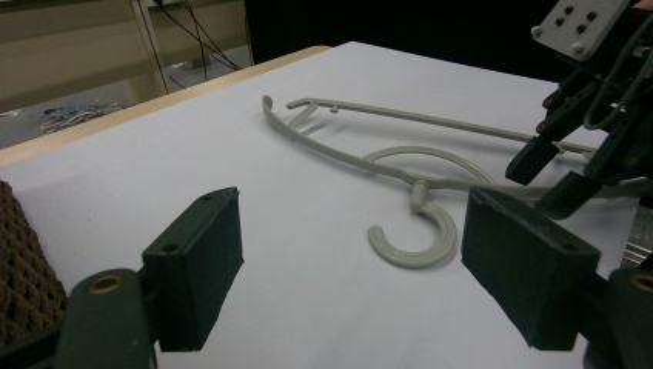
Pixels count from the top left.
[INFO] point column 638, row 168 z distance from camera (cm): 19.3
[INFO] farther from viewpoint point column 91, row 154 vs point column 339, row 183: point column 91, row 154
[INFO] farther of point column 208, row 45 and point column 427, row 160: point column 208, row 45
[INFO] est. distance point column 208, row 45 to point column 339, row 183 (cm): 152.0
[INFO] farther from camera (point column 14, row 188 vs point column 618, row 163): point column 14, row 188
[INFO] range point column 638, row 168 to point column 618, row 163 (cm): 1.3
